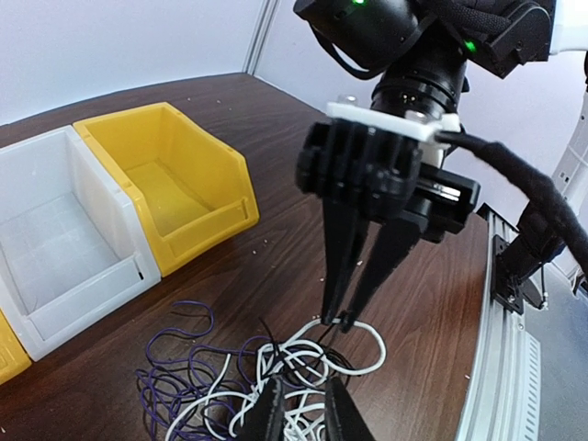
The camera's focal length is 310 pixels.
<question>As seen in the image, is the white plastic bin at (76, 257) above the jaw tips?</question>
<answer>Yes.</answer>
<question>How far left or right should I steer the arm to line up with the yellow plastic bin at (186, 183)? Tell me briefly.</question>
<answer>5.5 in to the left, roughly.</answer>
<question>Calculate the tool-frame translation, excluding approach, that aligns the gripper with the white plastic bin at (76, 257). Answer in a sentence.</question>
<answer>You'd move 8.2 in to the left and 1.2 in down.</answer>
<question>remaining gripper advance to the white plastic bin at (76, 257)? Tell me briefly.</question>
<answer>5.3 in from the fingertips.</answer>
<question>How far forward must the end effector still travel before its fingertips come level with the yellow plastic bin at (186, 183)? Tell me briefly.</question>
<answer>Close to 10.7 in.</answer>
